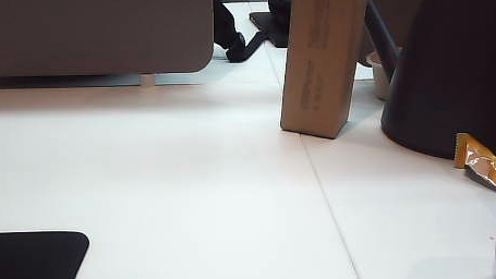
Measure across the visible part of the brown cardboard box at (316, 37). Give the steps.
True size: about 7.2 cm
Edges: (290, 35), (359, 42)
Apparent size = sqrt((359 - 290)^2 + (42 - 35)^2) = 69 px
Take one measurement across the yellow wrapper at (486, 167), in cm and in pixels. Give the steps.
True size: about 2.7 cm
Edges: (478, 181), (494, 155)
Apparent size = sqrt((494 - 478)^2 + (181 - 155)^2) = 31 px
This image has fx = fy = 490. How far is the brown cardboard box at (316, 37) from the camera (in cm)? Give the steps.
Distance = focal length * true size / apparent size = 490 * 7.2 / 69 = 51.1 cm
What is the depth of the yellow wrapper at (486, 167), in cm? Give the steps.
Distance = focal length * true size / apparent size = 490 * 2.7 / 31 = 42.7 cm
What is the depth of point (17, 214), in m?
0.434
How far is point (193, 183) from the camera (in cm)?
47.7
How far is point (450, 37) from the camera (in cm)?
47.7
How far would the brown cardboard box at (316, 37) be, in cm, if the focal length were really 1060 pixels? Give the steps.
Distance = focal length * true size / apparent size = 1060 * 7.2 / 69 = 110.6 cm
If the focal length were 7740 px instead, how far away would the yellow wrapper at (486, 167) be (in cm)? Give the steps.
Distance = focal length * true size / apparent size = 7740 * 2.7 / 31 = 674.1 cm
